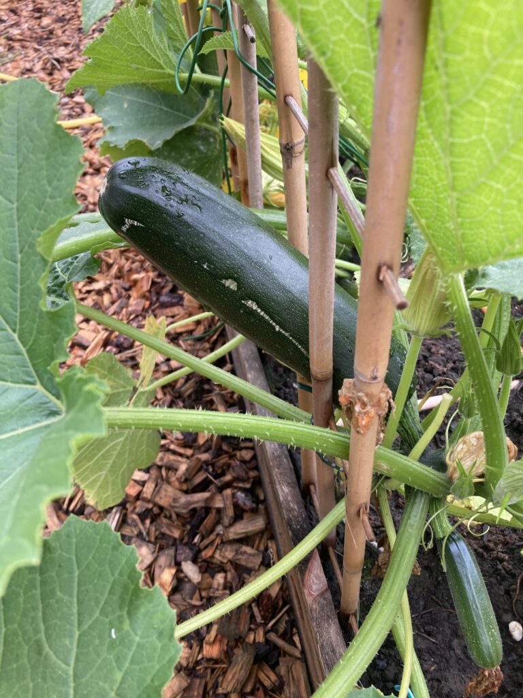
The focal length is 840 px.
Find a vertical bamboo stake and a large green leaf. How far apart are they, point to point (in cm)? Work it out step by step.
Vertical bamboo stake: pixel (321, 264), depth ≈ 62.6 cm
Large green leaf: pixel (116, 444), depth ≈ 94.4 cm
Difference in the image plane ≈ 26.9 cm
Depth difference = 94.4 - 62.6 = 31.8 cm
Straight-line distance = √(difference in the image plane² + depth difference²) = √(26.9² + 31.8²) = 41.7 cm
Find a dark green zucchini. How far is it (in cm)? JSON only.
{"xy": [227, 260], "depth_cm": 81.2}
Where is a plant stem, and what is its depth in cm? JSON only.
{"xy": [278, 434], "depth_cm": 62.5}
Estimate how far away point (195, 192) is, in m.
0.834
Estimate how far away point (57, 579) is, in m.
0.624
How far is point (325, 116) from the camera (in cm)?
54.4
